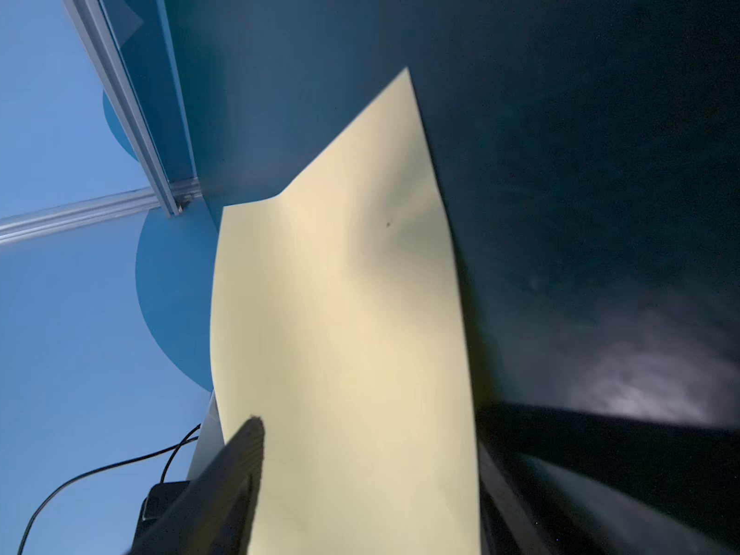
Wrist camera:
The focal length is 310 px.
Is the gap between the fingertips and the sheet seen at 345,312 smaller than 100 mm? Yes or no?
Yes
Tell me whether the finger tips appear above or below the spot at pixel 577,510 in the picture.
Above
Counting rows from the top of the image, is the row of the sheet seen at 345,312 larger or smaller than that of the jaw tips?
Smaller
